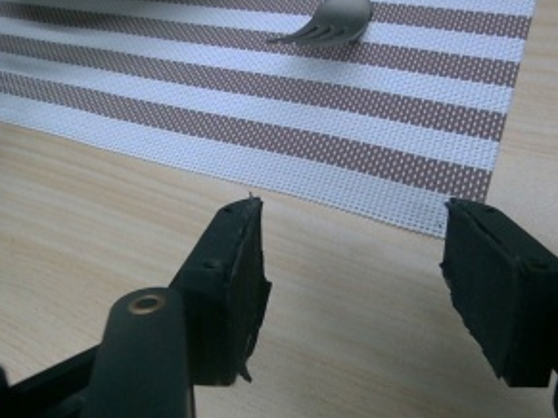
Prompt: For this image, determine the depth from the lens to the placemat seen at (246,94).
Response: 17 centimeters

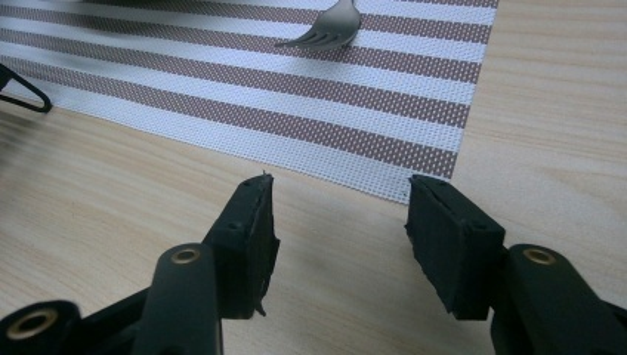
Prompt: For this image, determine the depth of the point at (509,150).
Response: 12 centimeters

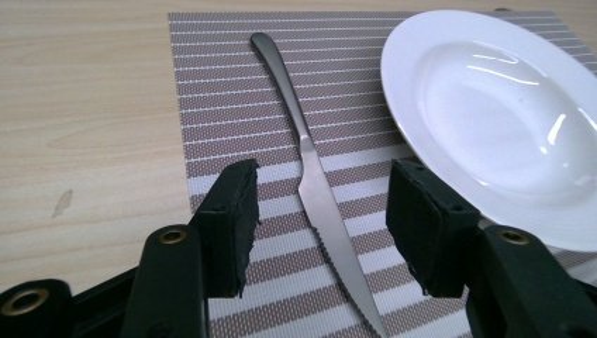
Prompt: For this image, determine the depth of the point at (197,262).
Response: 6 centimeters

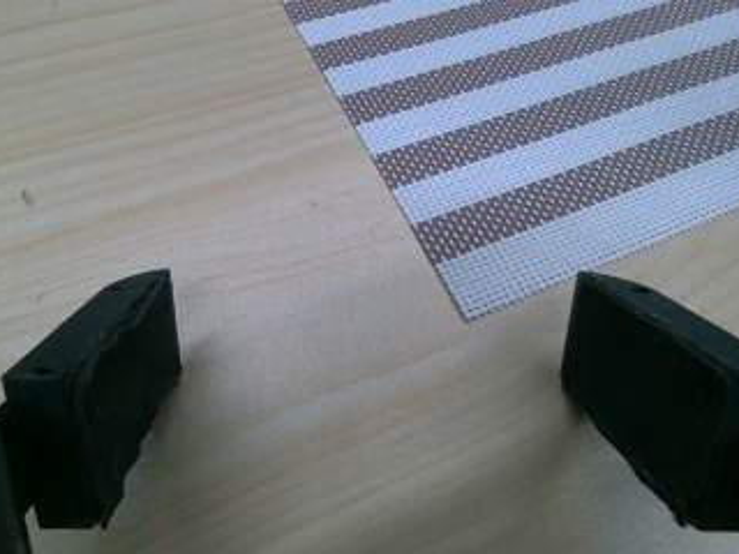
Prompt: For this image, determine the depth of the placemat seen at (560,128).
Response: 14 centimeters

